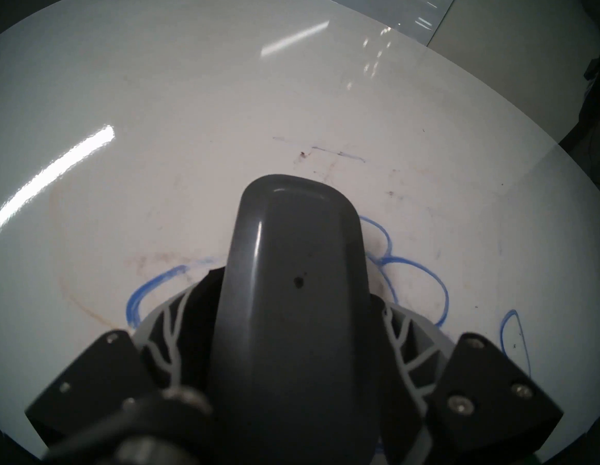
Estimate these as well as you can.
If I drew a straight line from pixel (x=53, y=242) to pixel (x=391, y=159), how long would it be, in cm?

approx. 22.7cm

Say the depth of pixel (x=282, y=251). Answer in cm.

approx. 9.3cm

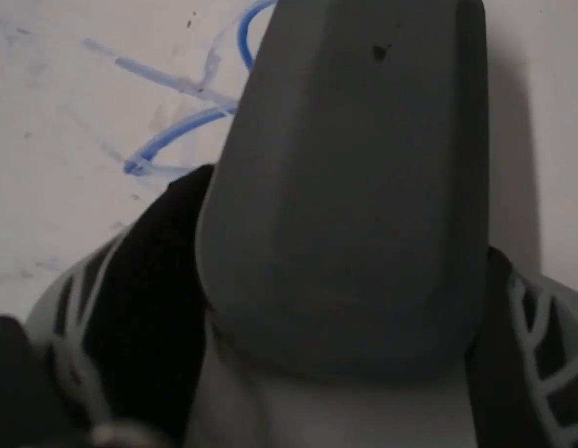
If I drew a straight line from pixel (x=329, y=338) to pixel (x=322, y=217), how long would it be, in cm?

approx. 2.1cm

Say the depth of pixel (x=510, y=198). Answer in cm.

approx. 13.6cm

